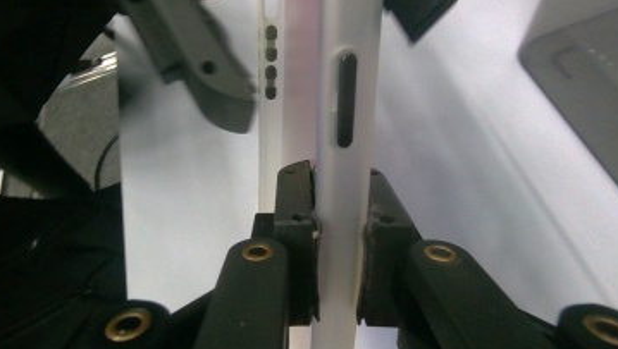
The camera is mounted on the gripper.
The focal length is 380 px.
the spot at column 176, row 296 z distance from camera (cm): 23.7
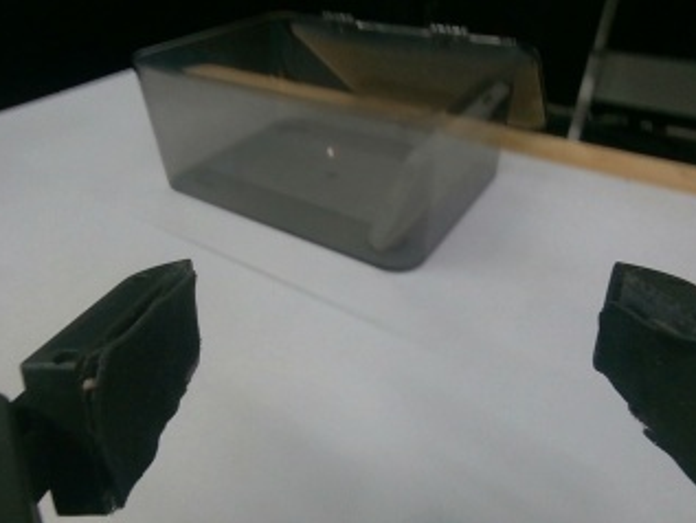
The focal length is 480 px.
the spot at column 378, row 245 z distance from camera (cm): 28.4
